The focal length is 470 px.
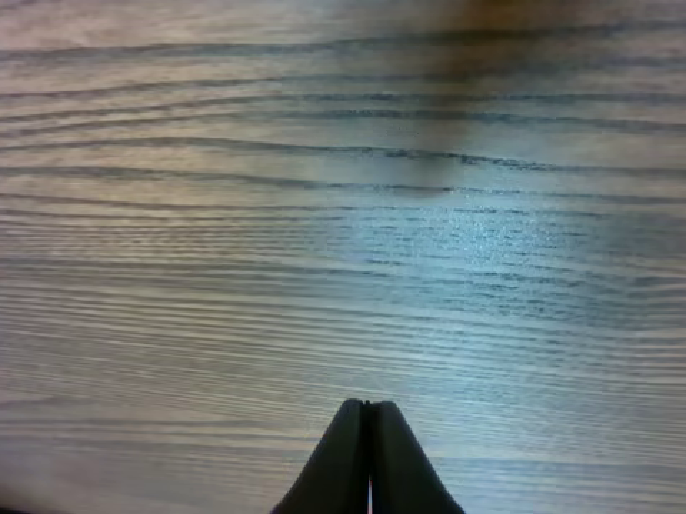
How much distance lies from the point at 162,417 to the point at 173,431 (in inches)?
0.52

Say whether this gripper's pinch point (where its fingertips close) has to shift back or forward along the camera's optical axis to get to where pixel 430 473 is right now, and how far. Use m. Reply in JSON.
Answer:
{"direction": "back", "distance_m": 0.032}

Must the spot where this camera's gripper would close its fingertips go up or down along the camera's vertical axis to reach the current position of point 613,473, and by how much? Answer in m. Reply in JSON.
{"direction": "down", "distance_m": 0.046}

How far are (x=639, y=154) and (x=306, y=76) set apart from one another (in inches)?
2.75

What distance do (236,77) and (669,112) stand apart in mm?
87

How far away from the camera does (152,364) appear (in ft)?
0.627

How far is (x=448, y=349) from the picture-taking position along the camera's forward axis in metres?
0.142

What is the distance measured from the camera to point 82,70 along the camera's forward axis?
0.109m

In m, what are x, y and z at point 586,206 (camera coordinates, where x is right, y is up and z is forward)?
(0.054, 0.011, 0.100)

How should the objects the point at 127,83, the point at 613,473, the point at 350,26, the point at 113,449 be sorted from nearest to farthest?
the point at 350,26 → the point at 127,83 → the point at 613,473 → the point at 113,449

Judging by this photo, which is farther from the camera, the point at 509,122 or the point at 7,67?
the point at 7,67

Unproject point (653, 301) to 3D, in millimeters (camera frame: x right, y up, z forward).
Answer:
(79, -11, 112)

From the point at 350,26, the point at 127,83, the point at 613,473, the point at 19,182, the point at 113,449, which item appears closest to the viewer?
the point at 350,26

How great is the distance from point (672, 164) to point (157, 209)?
12.6 cm

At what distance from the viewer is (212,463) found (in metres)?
0.245

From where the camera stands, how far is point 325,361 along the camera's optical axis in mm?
162

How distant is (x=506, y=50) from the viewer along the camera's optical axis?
84mm

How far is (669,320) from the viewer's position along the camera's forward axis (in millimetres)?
115

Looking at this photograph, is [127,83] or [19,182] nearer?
[127,83]

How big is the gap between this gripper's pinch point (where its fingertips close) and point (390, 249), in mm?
46

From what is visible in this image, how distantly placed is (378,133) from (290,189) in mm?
28

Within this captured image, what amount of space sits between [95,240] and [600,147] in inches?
5.61

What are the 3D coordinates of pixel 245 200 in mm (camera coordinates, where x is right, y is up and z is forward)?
(-25, 15, 123)

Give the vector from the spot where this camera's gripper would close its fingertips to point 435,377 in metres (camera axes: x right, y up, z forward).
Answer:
(0.026, -0.006, 0.058)

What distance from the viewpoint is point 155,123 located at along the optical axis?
0.114 meters

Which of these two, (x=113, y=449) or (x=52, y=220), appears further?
(x=113, y=449)

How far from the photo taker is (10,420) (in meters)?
0.270
